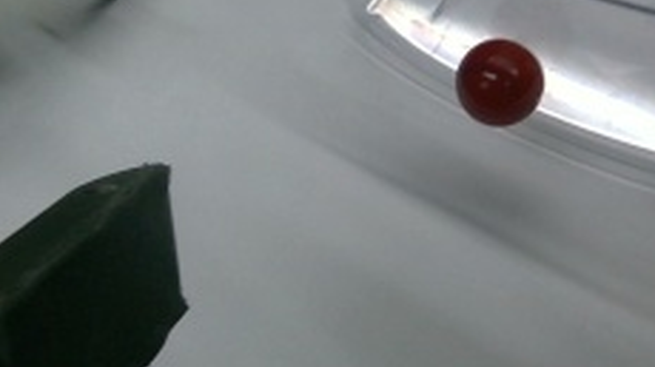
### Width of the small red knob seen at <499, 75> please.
It's about 1.6cm across.

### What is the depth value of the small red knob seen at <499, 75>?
That's 11.7cm.

